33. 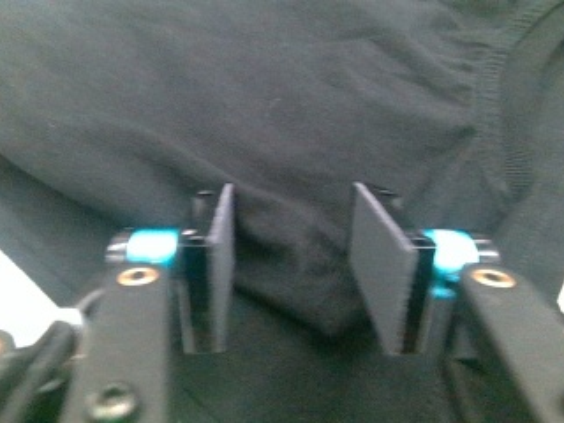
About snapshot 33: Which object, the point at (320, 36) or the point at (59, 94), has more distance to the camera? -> the point at (320, 36)
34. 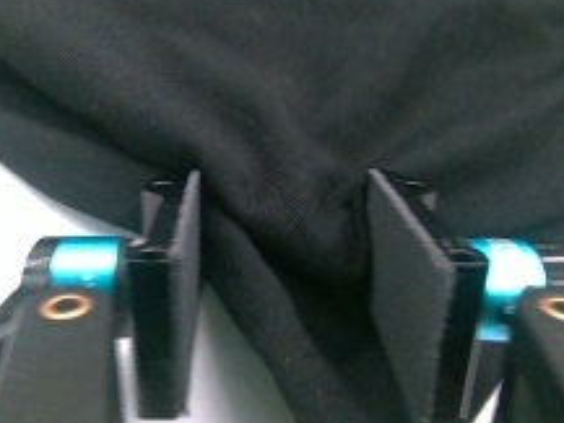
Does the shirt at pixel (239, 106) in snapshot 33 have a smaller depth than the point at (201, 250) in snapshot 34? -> no
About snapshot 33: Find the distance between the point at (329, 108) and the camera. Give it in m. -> 0.135 metres
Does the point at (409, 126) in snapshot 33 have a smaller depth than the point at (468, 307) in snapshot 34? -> no
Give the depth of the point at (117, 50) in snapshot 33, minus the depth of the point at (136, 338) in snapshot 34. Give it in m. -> 0.058 metres
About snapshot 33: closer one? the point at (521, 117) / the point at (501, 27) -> the point at (521, 117)
